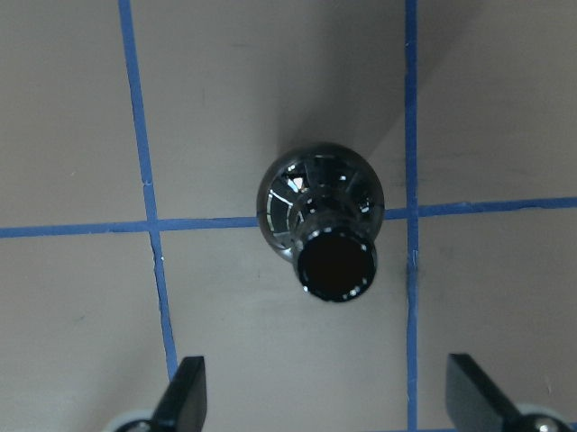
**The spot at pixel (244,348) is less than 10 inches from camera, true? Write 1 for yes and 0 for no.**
0

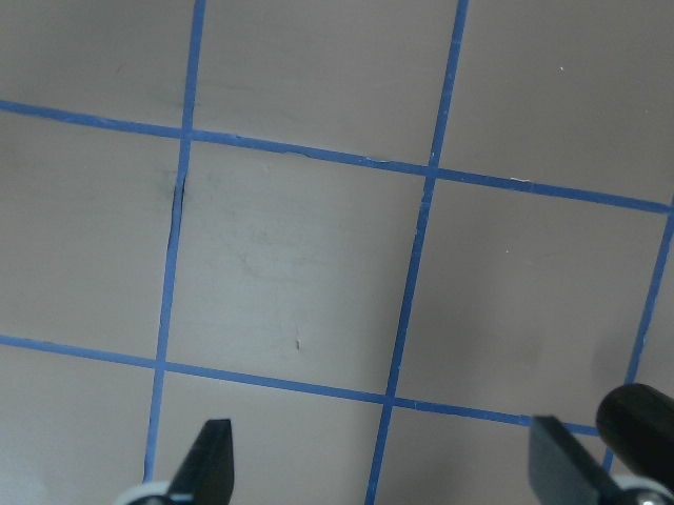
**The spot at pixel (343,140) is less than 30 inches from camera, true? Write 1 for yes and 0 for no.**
1

